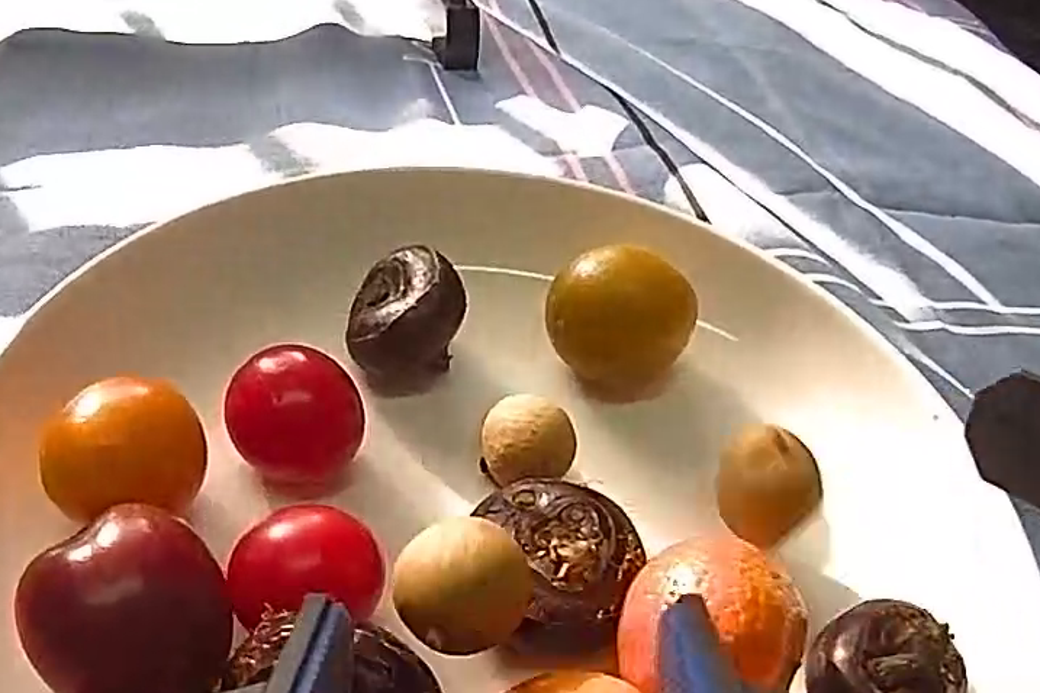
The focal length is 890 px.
grip width for the green-yellow round fruit ... 40 millimeters
further back: the white plate or the dark red plum ... the white plate
camera range to the green-yellow round fruit ... 228 millimeters
